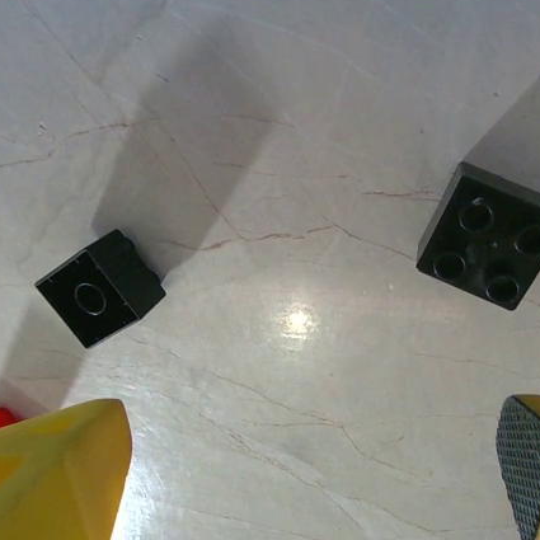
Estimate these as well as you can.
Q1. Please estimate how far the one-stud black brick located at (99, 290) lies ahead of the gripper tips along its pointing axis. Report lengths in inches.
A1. 3.3 in

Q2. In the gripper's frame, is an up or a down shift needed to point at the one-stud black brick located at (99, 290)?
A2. down

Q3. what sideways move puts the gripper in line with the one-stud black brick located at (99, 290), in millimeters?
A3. 76 mm to the left

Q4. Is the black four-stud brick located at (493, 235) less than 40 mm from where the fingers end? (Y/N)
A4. N

